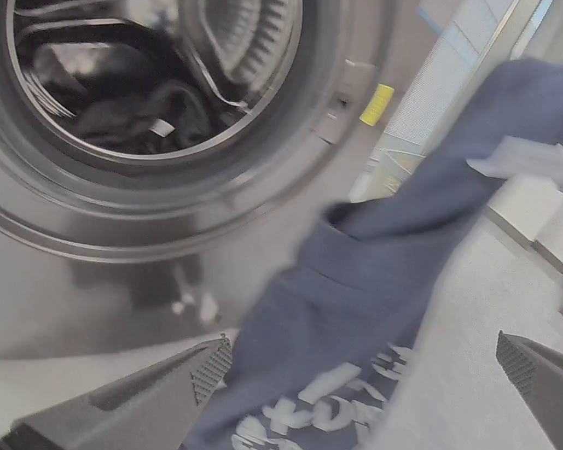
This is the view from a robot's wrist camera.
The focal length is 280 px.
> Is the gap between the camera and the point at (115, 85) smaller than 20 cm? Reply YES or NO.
NO
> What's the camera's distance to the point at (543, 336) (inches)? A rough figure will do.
35 in
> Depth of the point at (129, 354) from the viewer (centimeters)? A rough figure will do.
45 cm
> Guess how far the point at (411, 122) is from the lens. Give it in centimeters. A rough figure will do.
163 cm
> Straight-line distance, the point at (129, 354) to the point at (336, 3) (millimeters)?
565 mm
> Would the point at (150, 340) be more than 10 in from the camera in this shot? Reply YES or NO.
YES
